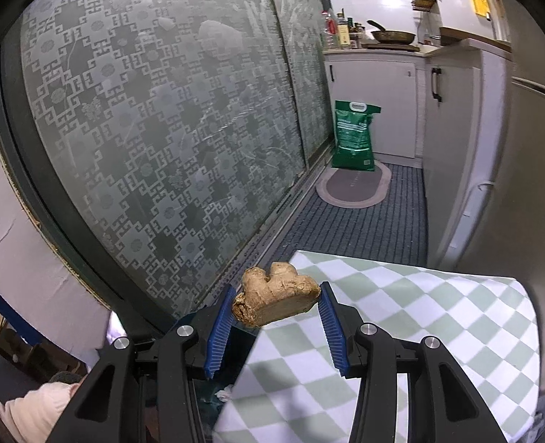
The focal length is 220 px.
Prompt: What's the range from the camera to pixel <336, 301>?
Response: 96 mm.

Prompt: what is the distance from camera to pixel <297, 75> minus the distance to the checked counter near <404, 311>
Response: 741 mm.

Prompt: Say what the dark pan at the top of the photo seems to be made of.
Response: dark metal

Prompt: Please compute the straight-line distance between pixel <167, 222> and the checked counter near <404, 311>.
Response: 483 mm.

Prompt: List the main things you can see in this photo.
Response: gripper fingers, brown object, checked surface, green bag, pan, cabinets

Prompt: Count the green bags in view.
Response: There is one green bag.

